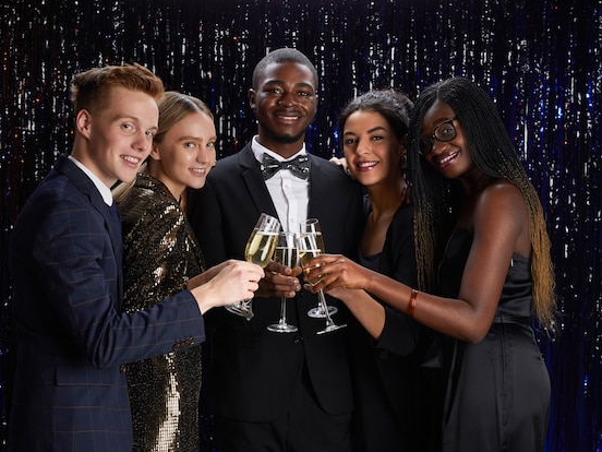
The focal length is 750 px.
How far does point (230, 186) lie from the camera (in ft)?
9.49

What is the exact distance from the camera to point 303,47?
420cm

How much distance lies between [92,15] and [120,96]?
2194 mm

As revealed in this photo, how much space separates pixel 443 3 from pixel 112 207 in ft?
9.12

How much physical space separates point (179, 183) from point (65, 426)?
1060 mm

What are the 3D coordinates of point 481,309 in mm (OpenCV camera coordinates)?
(591, 273, 2481)

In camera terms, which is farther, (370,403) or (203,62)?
(203,62)

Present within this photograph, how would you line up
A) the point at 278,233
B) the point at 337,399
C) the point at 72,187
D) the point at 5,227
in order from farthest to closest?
the point at 5,227 → the point at 337,399 → the point at 278,233 → the point at 72,187

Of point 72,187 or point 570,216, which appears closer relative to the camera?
point 72,187

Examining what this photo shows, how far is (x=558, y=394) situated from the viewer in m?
4.24

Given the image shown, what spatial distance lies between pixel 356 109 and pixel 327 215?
0.44 m

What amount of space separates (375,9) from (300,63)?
1.30m

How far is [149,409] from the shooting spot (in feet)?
7.70

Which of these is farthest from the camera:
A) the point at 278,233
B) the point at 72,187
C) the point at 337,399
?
the point at 337,399

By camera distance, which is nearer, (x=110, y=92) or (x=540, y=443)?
(x=110, y=92)

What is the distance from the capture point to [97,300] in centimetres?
184

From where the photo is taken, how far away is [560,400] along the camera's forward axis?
13.9 feet

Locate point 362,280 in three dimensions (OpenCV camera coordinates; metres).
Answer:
(0.20, 0.17, 2.41)

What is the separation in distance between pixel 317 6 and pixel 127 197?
7.16 ft

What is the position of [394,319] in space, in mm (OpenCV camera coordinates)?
(336, 337, 2728)

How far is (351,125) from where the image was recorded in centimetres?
296

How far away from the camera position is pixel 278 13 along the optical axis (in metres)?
4.20

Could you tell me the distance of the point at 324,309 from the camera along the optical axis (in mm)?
2442
